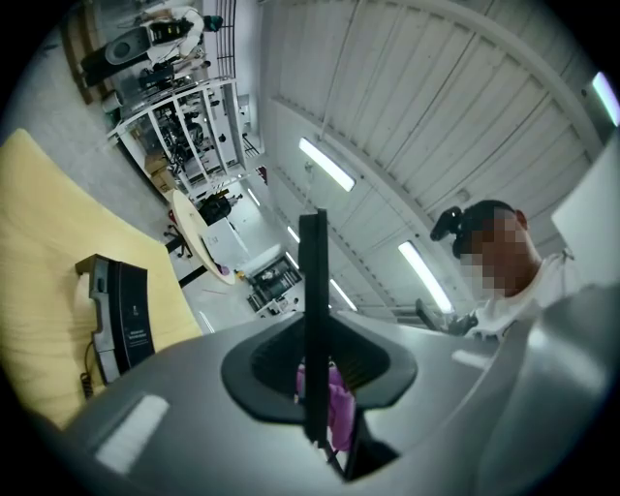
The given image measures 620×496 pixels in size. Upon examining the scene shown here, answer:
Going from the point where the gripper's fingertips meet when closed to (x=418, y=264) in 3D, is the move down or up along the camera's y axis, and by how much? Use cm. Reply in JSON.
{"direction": "down", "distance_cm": 23.1}

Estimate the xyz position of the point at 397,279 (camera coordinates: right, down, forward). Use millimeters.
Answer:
(1665, 726, 2522)

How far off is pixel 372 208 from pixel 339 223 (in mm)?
981

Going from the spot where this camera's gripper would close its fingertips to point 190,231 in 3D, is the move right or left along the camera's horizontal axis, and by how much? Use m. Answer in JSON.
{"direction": "left", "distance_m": 0.833}

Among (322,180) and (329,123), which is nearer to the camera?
(329,123)

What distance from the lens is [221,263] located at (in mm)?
1027

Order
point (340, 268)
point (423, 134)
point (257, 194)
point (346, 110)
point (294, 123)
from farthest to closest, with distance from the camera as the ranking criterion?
point (257, 194)
point (340, 268)
point (294, 123)
point (346, 110)
point (423, 134)

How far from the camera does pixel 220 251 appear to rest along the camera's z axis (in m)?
1.005

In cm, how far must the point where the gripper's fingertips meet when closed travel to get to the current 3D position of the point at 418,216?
188.3

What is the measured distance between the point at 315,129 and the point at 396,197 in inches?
61.34

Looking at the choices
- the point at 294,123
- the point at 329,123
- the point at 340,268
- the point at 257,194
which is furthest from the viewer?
the point at 257,194

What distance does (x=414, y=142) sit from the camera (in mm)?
1190

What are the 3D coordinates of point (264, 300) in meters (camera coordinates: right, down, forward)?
(-1.561, 2.011, 4.646)

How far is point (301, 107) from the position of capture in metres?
1.996

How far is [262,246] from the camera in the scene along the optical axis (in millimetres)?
4627

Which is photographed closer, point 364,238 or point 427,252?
point 427,252

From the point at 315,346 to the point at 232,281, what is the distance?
4.451ft

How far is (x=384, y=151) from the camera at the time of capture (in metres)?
1.526

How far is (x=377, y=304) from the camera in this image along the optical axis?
3595 mm

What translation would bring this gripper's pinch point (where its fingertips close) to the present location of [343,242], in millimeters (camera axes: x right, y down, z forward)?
(741, -34, 3202)

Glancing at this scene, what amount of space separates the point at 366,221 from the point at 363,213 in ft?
0.487

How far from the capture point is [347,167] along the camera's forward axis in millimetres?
2107

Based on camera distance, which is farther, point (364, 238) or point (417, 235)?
point (364, 238)

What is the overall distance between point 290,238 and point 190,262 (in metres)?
3.065

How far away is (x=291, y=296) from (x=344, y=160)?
4409 mm

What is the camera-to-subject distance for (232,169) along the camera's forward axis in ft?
9.836

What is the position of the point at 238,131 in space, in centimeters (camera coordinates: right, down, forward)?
(-124.6, -191.5, 202.1)
